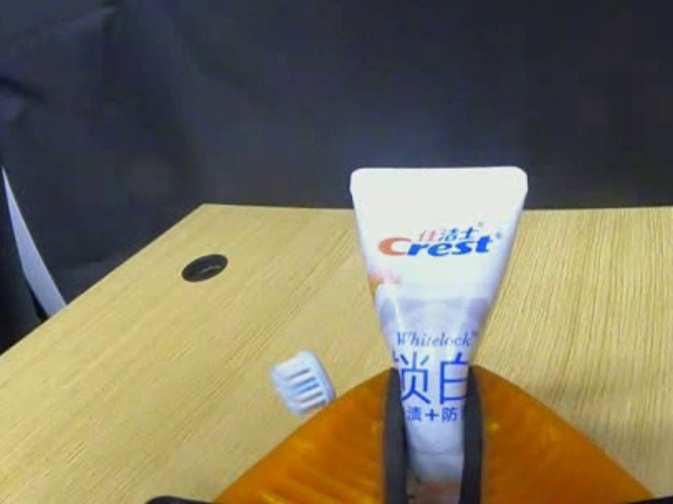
Input: Please estimate how far pixel x=599, y=133 lies from pixel x=205, y=20. I need it in centimetres.
Output: 43.7 cm
Input: Is pixel x=60, y=405 set back farther from the camera than pixel x=205, y=20? Answer yes or no.
Output: no
Input: Depth reading at pixel x=28, y=347 (centimetres)?
Output: 52.8 cm
Input: Pixel x=599, y=133 or pixel x=276, y=296: which one is farther away from the camera?
Output: pixel x=276, y=296
Input: Need depth of pixel x=190, y=438 from the camera. I need it in centimetres.
Output: 36.0 cm
